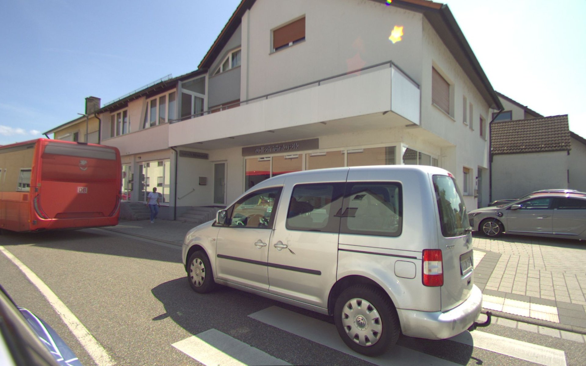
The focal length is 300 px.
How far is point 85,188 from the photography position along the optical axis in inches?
368

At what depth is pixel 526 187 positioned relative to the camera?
1785cm

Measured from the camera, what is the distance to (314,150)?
11.9m

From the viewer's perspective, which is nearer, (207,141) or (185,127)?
(207,141)

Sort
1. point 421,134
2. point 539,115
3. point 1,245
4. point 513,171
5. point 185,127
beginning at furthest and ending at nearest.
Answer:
point 539,115, point 513,171, point 185,127, point 421,134, point 1,245

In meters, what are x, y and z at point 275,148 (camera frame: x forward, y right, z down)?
(13.10, -0.58, -1.42)

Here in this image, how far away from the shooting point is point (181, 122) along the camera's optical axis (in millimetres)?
15457

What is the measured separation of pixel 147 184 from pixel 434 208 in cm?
1732

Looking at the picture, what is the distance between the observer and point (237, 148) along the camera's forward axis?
1479cm

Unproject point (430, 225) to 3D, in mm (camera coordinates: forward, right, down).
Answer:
(3690, 1720, 508)

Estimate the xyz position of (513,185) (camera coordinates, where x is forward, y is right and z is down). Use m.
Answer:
(18.23, 13.49, 0.22)

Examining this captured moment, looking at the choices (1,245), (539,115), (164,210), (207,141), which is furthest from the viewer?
(539,115)

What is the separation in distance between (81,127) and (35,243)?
19044 mm

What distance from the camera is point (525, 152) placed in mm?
17894

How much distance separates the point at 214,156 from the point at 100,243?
7.69m

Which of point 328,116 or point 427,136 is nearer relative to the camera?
point 328,116

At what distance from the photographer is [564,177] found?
16813 mm

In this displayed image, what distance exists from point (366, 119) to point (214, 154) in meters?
9.49

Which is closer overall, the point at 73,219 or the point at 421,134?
the point at 73,219

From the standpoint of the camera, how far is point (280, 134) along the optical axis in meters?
11.1

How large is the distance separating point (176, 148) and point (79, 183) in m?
5.95

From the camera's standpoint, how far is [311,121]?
9104mm

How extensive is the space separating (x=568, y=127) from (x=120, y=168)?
23.7 m
